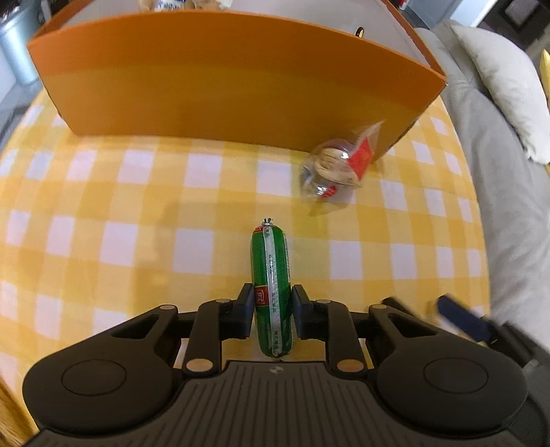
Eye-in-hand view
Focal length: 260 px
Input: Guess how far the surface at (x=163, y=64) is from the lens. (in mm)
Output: Approximately 122 mm.
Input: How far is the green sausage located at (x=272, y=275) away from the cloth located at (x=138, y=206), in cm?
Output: 11 cm or so.
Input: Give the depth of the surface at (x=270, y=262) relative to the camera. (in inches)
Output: About 6 in.
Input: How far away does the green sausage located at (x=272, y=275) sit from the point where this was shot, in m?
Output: Roughly 0.14 m.
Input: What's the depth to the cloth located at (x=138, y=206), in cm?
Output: Roughly 17 cm.
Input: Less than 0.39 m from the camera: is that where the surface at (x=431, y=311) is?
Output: yes
